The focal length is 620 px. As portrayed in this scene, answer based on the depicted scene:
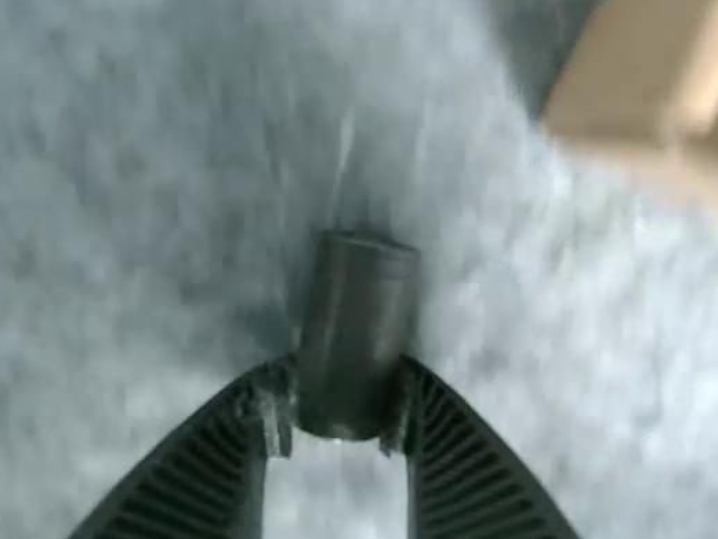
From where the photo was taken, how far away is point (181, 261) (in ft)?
0.37

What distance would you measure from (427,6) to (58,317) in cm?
8.5

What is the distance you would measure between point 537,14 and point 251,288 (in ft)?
0.22

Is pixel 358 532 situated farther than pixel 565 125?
Yes

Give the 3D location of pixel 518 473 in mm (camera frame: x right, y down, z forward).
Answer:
(24, 30, 92)

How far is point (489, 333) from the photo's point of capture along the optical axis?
11.3 cm

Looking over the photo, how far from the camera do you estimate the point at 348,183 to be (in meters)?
0.11

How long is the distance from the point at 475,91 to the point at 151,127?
0.183 feet

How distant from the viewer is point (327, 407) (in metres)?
0.11

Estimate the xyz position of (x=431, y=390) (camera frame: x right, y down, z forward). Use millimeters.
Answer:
(13, 22, 112)

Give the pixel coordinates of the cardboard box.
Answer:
(685, 83)

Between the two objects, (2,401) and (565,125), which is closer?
(565,125)

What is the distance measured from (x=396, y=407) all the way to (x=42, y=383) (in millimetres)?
67

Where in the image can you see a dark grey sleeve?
[352,329]

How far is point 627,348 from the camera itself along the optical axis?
11.2 centimetres

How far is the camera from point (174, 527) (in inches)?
3.29

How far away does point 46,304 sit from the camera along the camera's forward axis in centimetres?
11.6

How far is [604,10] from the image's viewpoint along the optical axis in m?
0.10
